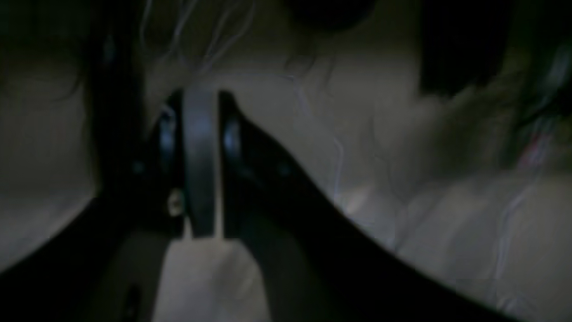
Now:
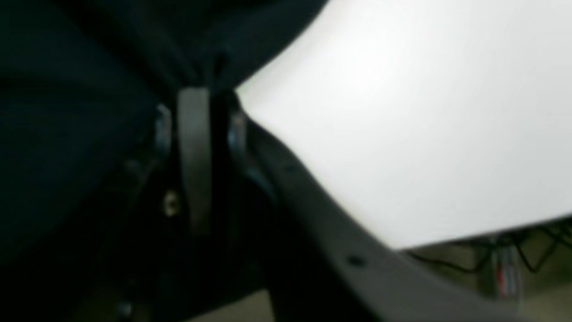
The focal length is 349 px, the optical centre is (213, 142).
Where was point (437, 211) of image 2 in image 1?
out of view
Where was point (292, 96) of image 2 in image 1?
out of view
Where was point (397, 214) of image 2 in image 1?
out of view
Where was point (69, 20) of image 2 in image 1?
out of view
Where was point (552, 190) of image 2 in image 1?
out of view
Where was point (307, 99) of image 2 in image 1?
out of view
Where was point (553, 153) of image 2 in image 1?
out of view
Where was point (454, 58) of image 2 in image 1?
out of view
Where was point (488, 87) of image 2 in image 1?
out of view
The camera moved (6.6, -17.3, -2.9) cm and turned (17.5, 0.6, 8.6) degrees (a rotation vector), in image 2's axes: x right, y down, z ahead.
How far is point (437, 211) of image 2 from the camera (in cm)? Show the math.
Match in image 1: out of view, so can't triangulate
Depth ≈ 12.8 cm
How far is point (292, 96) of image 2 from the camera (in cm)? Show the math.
Match in image 1: out of view, so can't triangulate
Depth ≈ 12.3 cm
